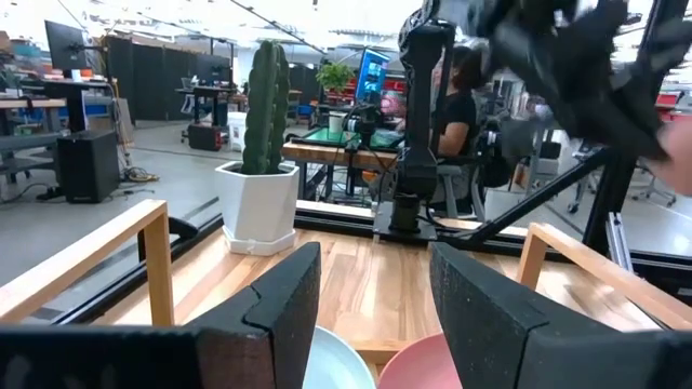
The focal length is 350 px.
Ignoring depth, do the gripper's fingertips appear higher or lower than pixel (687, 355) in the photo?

higher

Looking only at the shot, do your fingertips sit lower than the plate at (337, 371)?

no

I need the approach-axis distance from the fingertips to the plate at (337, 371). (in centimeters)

approx. 16 cm

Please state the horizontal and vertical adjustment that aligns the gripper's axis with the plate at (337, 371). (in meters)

left: 0.02 m, then down: 0.22 m

